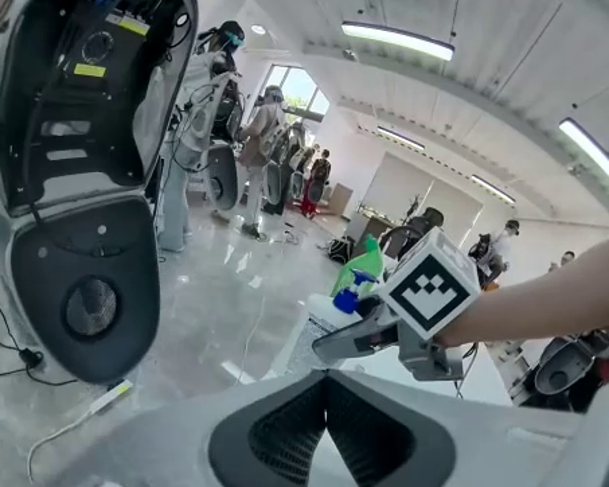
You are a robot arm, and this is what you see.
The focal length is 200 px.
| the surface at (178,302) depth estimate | 111.0 centimeters |
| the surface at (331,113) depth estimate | 571.4 centimeters |
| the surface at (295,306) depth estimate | 154.5 centimeters |
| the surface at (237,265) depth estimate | 176.7 centimeters |
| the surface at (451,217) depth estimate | 481.9 centimeters |
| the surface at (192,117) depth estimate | 110.8 centimeters |
